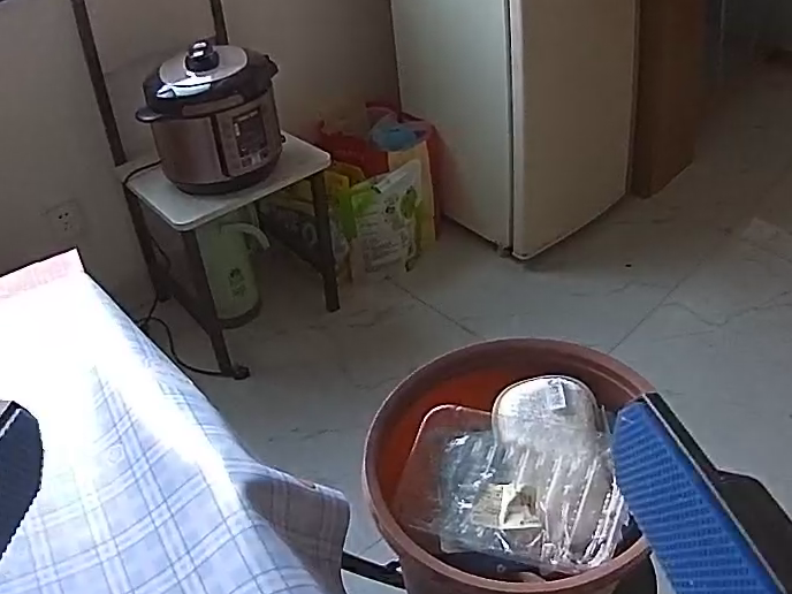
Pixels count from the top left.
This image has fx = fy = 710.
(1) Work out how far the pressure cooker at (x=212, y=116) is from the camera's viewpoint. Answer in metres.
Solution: It's roughly 1.380 metres from the lens.
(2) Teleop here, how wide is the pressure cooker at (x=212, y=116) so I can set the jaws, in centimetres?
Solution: About 27.3 centimetres.
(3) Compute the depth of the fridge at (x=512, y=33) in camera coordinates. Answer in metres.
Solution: It's 1.506 metres away.
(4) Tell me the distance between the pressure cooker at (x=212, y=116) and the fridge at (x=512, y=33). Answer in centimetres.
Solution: Roughly 68.3 centimetres in a straight line.
